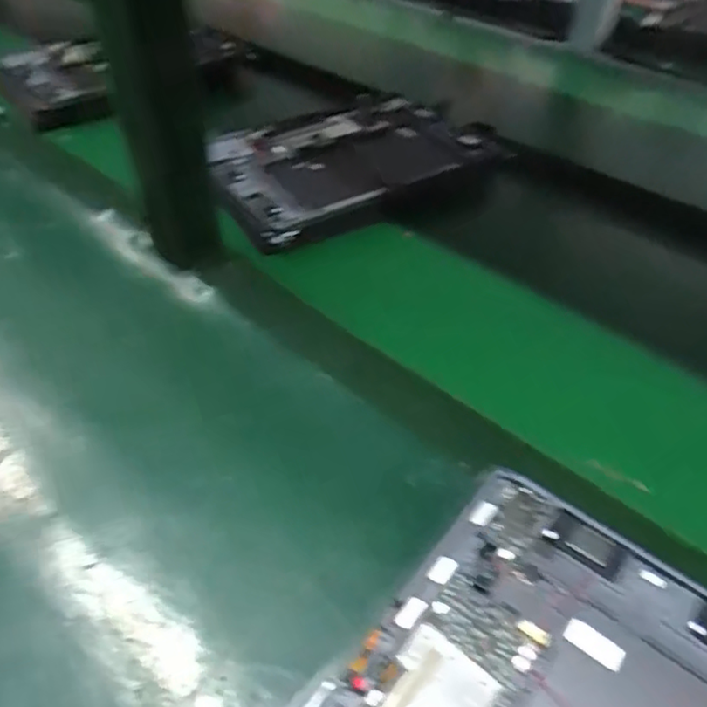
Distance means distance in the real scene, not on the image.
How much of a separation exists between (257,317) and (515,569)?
0.800 ft

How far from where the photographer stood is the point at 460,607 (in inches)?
10.59

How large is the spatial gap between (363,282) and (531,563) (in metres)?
0.309

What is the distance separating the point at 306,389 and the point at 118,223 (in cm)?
24.4

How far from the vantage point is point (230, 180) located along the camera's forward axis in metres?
0.538

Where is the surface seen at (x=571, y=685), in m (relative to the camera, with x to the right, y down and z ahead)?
(0.089, 0.136, 0.249)

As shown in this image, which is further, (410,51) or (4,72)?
(410,51)

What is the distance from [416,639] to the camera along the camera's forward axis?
259 millimetres

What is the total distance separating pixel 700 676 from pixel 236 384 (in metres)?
0.306

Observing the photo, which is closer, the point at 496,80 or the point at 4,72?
the point at 4,72

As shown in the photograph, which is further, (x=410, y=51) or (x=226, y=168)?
(x=410, y=51)

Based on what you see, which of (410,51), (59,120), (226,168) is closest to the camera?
(226,168)

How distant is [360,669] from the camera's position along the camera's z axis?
24.7 centimetres

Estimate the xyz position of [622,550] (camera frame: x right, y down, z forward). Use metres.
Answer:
(0.127, 0.092, 0.285)

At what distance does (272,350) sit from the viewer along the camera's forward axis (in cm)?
41.8

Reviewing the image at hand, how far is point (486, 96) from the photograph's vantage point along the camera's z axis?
1.206 m

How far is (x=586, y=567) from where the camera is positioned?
0.281m

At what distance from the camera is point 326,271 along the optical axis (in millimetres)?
527

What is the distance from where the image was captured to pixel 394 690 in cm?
24.5

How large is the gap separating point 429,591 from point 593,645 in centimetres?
7.1

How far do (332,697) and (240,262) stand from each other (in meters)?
0.307

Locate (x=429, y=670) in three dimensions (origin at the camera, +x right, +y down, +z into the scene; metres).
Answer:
(0.031, 0.130, 0.248)

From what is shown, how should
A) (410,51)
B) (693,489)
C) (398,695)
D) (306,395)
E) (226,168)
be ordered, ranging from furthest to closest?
(410,51) > (226,168) > (693,489) > (306,395) > (398,695)
